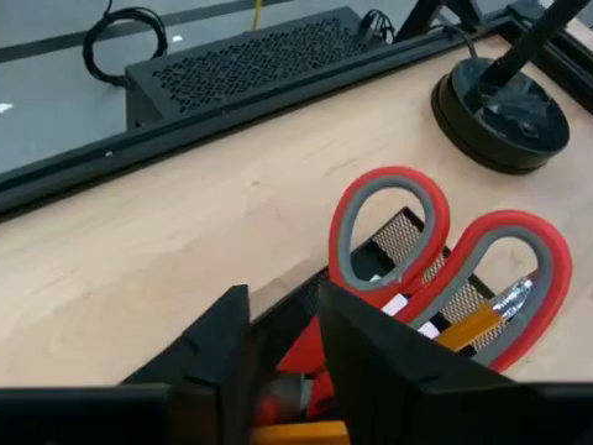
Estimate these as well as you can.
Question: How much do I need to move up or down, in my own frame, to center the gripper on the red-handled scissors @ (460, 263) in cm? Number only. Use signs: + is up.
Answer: +0.1

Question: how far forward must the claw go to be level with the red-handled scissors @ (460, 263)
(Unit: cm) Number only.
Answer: 1.9

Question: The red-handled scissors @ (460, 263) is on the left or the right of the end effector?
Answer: right

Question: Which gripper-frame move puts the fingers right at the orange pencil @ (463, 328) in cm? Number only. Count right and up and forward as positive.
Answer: +6.2, -2.0, +1.5

